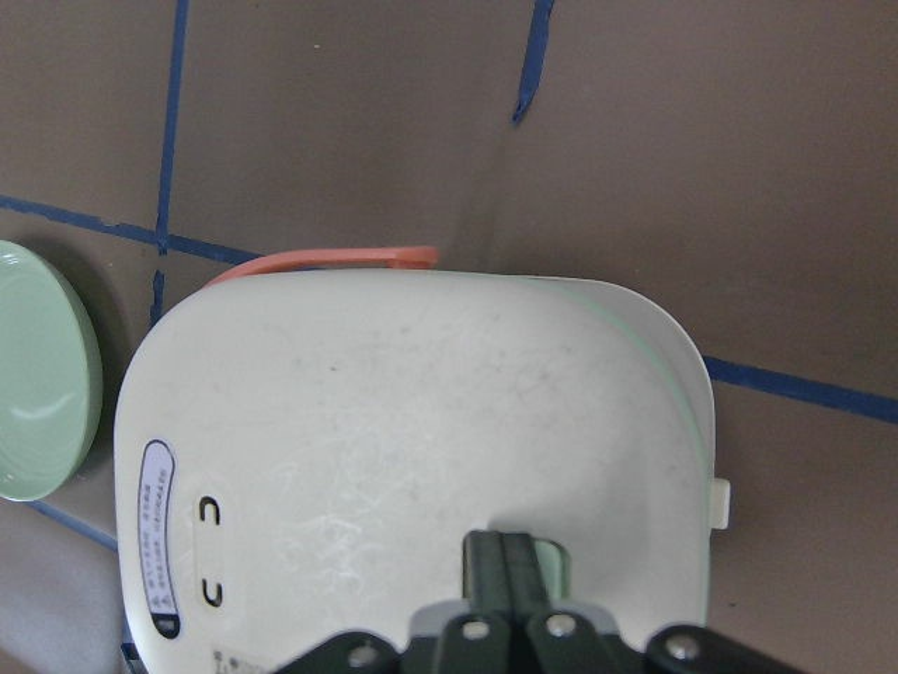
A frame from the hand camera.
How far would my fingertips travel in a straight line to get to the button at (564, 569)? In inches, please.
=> 0.6 inches
